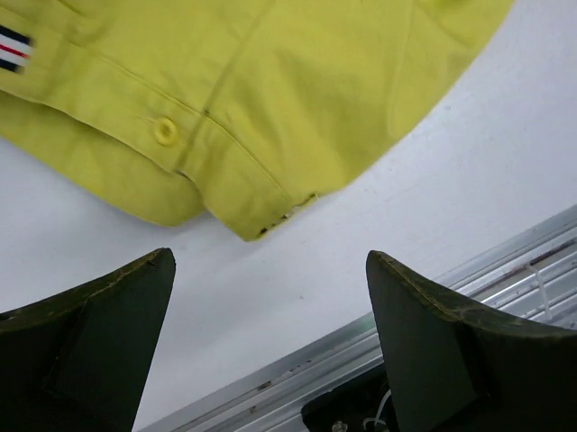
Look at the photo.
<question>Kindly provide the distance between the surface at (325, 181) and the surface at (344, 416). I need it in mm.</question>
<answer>244</answer>
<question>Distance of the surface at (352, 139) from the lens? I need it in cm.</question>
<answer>23</answer>
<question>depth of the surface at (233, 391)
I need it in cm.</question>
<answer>32</answer>
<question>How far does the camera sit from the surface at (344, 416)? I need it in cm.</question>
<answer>34</answer>
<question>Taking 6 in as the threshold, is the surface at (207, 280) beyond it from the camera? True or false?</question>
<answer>True</answer>
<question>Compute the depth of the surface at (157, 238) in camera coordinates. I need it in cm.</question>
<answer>27</answer>
